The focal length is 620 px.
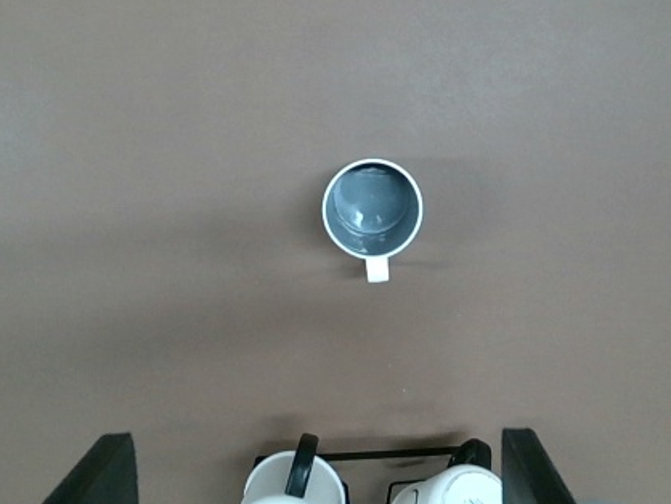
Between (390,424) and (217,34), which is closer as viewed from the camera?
(217,34)

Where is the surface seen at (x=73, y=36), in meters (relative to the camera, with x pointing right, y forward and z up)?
(-0.251, 0.590, 0.207)

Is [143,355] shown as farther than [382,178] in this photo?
Yes

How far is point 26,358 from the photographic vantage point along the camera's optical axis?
659 millimetres

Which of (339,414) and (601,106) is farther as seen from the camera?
(339,414)

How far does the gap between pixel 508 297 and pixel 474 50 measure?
0.243 m

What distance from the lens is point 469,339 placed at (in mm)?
626

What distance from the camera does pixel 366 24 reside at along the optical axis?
571 millimetres

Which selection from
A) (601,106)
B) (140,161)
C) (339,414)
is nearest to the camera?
(601,106)

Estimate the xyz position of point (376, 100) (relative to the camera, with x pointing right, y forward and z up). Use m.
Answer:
(0.039, 0.585, 0.145)

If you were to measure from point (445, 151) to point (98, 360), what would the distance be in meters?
0.411

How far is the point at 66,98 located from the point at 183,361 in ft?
0.936

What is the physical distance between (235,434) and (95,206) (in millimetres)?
273

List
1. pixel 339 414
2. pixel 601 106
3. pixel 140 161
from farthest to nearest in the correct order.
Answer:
pixel 339 414
pixel 140 161
pixel 601 106

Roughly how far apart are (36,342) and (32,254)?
0.093m

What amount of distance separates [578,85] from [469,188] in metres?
0.141

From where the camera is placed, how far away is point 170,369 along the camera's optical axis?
652 mm

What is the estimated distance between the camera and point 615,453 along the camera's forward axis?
640mm

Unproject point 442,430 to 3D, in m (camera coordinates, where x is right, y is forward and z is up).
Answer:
(0.111, 0.647, -0.184)

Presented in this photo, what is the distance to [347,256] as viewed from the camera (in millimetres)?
619

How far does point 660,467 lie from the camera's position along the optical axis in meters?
0.640

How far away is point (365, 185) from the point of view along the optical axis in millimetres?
593

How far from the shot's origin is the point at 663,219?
59.0 cm
